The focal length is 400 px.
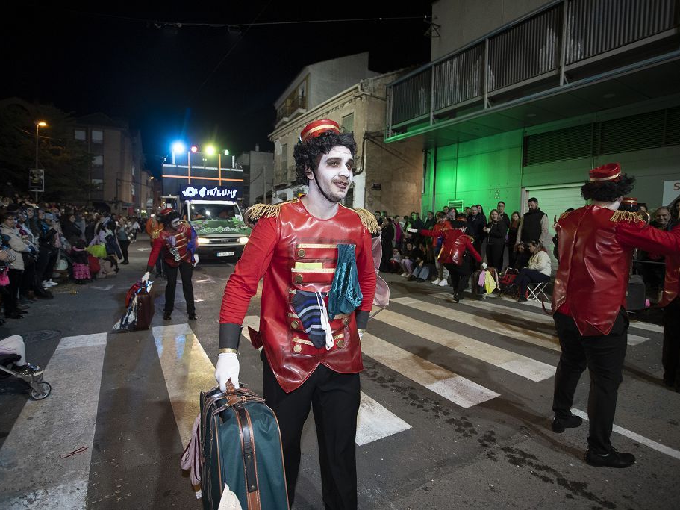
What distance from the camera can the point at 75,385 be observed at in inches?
170

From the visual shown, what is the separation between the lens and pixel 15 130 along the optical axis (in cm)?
3134

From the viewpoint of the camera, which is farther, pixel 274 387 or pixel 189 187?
pixel 189 187

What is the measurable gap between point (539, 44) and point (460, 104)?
2935mm

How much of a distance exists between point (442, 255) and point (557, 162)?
6701mm

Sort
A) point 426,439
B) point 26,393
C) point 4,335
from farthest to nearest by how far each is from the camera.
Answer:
point 4,335
point 26,393
point 426,439

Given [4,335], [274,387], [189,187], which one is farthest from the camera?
[189,187]

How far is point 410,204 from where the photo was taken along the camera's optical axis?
2073cm

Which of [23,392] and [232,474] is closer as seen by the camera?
[232,474]

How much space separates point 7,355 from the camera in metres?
3.84

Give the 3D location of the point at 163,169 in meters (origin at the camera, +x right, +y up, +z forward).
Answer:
(-8.57, 4.12, 19.11)

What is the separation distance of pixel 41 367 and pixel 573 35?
13.8 meters

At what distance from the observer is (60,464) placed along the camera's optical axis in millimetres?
2935

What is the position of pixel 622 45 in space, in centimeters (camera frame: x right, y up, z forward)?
(702, 522, 986)

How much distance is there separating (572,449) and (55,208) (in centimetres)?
1902

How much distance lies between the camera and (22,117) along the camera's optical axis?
3342cm

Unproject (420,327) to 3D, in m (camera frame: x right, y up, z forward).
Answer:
(1.39, -1.25, 6.84)

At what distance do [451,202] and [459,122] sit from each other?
4.42 m

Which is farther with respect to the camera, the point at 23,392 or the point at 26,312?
the point at 26,312

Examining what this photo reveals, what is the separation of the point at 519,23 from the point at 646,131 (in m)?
4.88

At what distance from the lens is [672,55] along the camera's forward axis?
26.9 ft

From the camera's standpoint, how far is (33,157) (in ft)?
105

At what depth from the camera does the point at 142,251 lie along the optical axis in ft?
68.9
